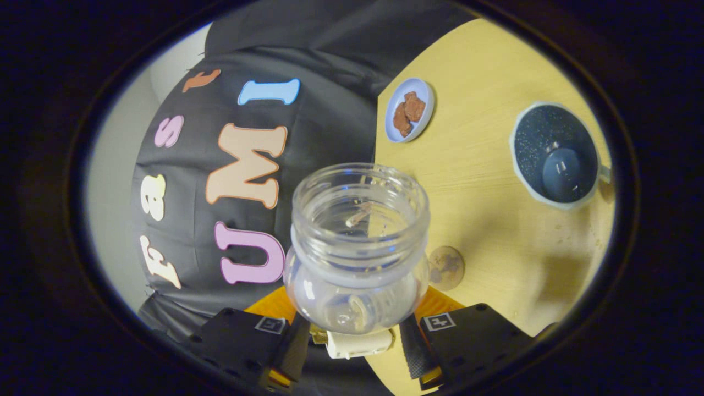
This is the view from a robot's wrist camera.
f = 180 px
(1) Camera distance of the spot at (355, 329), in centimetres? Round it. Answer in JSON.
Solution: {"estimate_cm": 8}
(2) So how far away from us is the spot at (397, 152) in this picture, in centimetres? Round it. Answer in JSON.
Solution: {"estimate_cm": 44}
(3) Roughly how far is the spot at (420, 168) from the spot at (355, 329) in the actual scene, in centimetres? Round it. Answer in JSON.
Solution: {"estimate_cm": 34}
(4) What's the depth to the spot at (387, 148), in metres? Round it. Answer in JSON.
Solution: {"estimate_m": 0.51}
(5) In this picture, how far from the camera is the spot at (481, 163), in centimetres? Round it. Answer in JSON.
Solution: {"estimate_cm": 20}
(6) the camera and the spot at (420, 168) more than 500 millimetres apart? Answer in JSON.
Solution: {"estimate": false}
